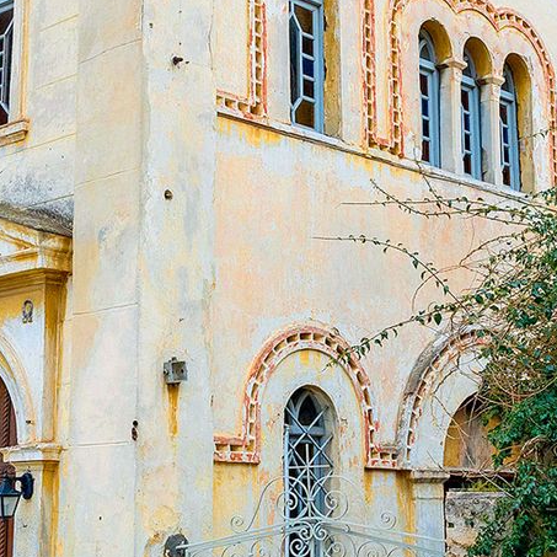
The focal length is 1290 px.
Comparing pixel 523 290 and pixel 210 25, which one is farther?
pixel 210 25

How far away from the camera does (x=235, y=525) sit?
8282 millimetres

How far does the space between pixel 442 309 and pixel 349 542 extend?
7.90 ft

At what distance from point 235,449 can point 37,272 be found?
5.67 feet

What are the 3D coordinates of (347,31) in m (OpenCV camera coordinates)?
(0.53, -1.92, 9.97)

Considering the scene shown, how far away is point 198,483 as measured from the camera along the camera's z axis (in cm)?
805

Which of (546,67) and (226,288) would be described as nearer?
(226,288)

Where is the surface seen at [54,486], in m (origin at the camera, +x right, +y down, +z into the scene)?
(-1.45, 1.34, 8.33)

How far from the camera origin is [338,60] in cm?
986

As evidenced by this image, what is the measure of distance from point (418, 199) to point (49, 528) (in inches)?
157

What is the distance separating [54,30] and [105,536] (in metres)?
3.58

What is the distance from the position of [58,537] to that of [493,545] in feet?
9.69

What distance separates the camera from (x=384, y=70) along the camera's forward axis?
404 inches

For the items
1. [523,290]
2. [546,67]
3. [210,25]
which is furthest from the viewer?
[546,67]

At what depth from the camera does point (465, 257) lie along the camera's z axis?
10694mm

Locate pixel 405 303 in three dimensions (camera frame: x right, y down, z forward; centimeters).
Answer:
(98, 19, 1008)

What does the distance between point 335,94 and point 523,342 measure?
10.7ft

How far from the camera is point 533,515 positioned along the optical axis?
6.67 meters

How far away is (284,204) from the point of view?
9092mm

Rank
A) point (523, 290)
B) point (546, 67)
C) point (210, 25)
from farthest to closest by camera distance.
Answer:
point (546, 67) > point (210, 25) > point (523, 290)

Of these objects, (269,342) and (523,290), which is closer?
(523,290)

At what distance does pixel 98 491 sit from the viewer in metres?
7.92

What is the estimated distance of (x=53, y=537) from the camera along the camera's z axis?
8.33 m
